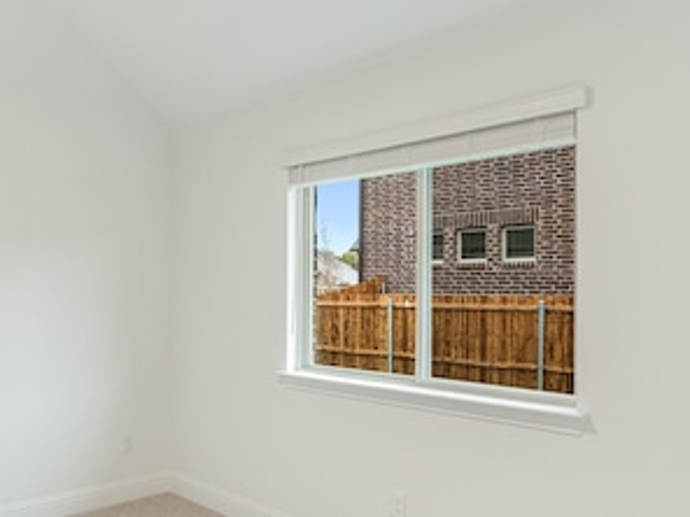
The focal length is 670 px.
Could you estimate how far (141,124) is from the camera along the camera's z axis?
13.3 ft

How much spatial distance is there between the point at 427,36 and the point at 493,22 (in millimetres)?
270

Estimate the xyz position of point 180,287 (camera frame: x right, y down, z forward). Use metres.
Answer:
(-1.05, 0.19, 4.14)

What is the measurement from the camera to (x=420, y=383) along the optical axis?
3.18m

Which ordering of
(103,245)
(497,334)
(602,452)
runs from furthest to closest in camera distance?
(103,245) → (497,334) → (602,452)

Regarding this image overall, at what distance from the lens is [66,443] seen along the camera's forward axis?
3565 millimetres

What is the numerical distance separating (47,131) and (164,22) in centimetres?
90

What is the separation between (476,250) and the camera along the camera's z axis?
311 cm

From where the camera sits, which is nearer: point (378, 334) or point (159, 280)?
point (378, 334)

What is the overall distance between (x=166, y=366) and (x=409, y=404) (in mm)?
1790

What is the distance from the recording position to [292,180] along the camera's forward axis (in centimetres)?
356

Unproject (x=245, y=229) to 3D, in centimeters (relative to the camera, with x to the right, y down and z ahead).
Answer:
(-58, -16, 377)

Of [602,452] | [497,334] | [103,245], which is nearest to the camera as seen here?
[602,452]

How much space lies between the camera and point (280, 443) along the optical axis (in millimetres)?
3543

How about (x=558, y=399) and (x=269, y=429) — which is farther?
(x=269, y=429)

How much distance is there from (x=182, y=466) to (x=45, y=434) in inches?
37.2

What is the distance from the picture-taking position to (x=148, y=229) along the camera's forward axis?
13.3 ft

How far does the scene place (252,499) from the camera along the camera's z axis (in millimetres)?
3652

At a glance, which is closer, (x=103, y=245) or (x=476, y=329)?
(x=476, y=329)

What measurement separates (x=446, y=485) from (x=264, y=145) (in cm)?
195

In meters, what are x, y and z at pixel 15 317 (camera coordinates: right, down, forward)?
(-1.80, 0.32, 3.36)

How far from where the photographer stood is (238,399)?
3776mm

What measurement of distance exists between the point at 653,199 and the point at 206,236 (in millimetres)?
2360
